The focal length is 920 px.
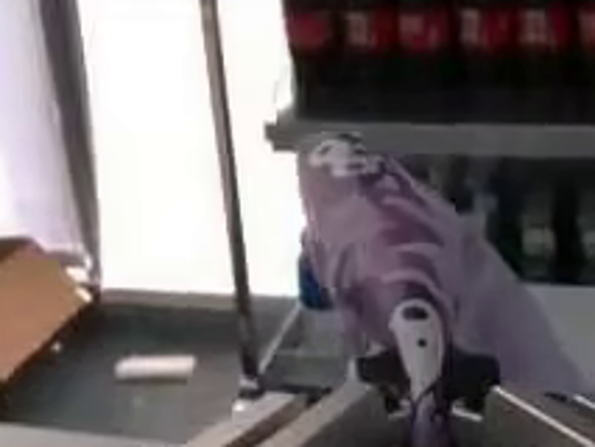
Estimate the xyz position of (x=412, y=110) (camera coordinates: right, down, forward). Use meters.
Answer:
(0.145, -0.142, 1.138)

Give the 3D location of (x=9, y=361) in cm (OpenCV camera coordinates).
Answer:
(-58.2, 27.7, 195.9)

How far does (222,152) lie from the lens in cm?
111.1

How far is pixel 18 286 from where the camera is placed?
206.1cm

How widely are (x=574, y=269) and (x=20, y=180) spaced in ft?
4.753

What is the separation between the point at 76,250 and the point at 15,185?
0.683 feet

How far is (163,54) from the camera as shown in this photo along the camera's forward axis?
1.933 meters

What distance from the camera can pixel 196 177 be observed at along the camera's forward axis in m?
2.051

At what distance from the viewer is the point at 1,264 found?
2.050m

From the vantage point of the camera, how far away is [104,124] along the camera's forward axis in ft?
6.768

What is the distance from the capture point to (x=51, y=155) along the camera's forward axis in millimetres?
2144

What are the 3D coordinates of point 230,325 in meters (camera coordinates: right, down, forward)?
(-0.151, 0.234, 2.201)

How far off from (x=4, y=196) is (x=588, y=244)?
1.532 metres

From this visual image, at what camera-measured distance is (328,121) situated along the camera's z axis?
3.830ft

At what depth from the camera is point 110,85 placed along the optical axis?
2.018 m

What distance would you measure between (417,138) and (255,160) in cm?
77.4
